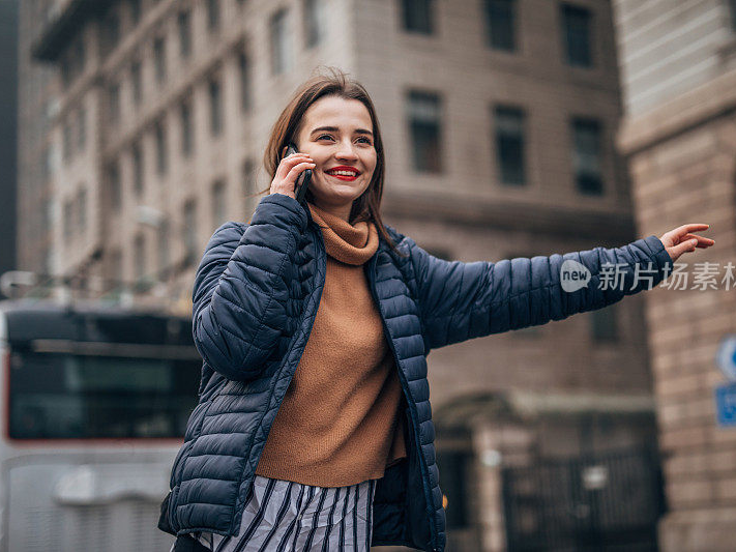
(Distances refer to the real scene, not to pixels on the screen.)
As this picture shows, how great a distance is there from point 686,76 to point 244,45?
52.3ft

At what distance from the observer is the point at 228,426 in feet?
7.20

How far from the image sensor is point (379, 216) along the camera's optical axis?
8.73ft

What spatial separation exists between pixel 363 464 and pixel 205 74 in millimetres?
28573

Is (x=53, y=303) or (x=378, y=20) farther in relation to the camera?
(x=378, y=20)

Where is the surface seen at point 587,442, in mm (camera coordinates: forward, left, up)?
(23347, -5413, -4111)

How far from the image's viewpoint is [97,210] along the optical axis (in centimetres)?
3740

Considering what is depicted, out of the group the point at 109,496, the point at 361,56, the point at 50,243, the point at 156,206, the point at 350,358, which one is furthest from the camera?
the point at 50,243

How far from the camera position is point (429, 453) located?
240cm

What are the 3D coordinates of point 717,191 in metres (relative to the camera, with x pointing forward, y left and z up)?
(12.49, -4.62, 1.12)

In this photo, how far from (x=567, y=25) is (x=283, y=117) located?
76.2 ft

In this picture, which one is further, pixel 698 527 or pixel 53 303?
pixel 698 527

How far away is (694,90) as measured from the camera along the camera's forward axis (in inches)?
536

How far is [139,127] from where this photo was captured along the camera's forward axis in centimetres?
3448

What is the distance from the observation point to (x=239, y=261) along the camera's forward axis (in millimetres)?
2194

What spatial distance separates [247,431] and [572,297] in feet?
3.03

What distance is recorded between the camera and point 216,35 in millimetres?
28757

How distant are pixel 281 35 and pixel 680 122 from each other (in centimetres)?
1330

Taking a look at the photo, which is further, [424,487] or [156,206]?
[156,206]

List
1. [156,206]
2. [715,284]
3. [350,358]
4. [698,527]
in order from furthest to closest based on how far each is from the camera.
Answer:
[156,206], [698,527], [715,284], [350,358]

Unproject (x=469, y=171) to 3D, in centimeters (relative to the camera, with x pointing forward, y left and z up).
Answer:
(2356, -252, 260)

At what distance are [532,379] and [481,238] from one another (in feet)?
12.3

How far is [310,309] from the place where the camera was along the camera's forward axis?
229cm
